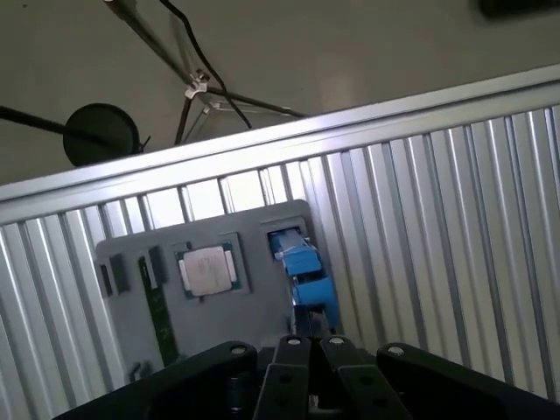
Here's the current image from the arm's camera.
> depth check: the disk at (299, 267) vs the green memory stick at (156, 318), which is farther
(A) the green memory stick
(B) the disk
(A) the green memory stick
> How far from the camera would you say the small square chip at (207, 270) is?
(A) 460 mm
(B) 663 mm
(C) 319 mm
(C) 319 mm
> If I'm looking through this camera, how far away is the tripod at (197, 87)?
(A) 789 mm
(B) 1300 mm
(A) 789 mm
> Tell me how far it is between the small square chip at (207, 270) and the tripod at (197, 87).
(A) 1039 mm
(B) 1816 mm
(C) 340 mm
(D) 594 mm
(D) 594 mm
> Kindly provide the distance between the disk at (299, 267) and the surface at (355, 254).
(A) 90 mm
(B) 162 mm
(C) 523 mm
(D) 291 mm
(B) 162 mm
> Please report the distance between the lens and the surface at (458, 25).
(A) 1161 mm
(B) 328 mm
(C) 617 mm
(A) 1161 mm
> Q: distance between the surface at (527, 31) and the green memory stick at (156, 318)?
(A) 1456 mm
(B) 801 mm
(A) 1456 mm
